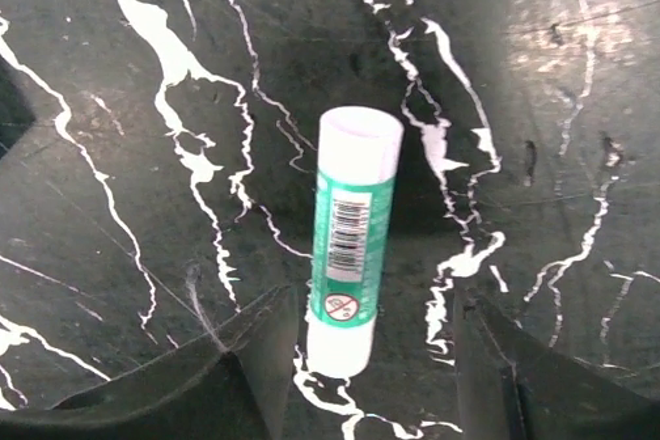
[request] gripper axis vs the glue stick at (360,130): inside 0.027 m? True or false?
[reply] False
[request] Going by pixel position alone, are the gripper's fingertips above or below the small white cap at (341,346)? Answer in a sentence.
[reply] In the shot, the gripper's fingertips are above the small white cap at (341,346).
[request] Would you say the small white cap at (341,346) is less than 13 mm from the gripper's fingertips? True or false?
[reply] False
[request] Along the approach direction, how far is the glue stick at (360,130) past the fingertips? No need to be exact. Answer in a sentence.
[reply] Projected onto the approach axis, the distance from the fingertips to the glue stick at (360,130) comes to 2 cm.
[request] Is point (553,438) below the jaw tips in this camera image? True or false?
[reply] True.
